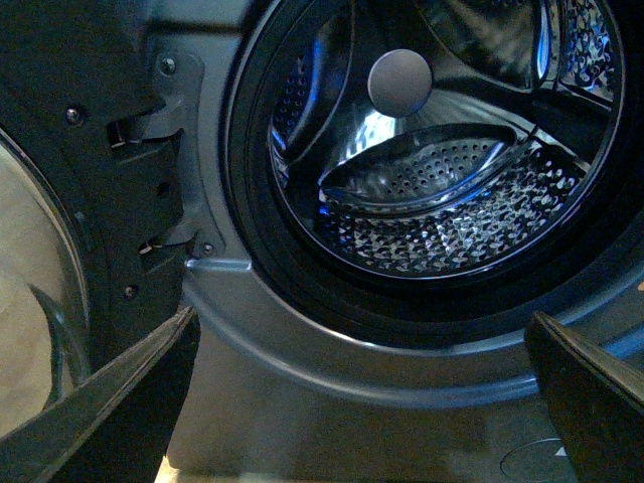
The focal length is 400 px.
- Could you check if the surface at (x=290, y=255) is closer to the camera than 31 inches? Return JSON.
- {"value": true}
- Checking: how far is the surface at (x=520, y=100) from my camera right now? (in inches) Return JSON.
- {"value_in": 27.0}
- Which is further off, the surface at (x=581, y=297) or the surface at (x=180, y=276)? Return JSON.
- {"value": "surface at (x=581, y=297)"}
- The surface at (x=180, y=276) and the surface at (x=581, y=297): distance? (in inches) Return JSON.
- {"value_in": 14.3}
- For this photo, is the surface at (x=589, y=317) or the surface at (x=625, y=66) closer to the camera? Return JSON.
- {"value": "surface at (x=625, y=66)"}
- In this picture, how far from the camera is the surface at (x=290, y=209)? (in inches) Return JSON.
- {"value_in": 16.0}
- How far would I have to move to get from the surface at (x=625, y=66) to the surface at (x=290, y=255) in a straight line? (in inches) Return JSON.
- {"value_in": 12.2}
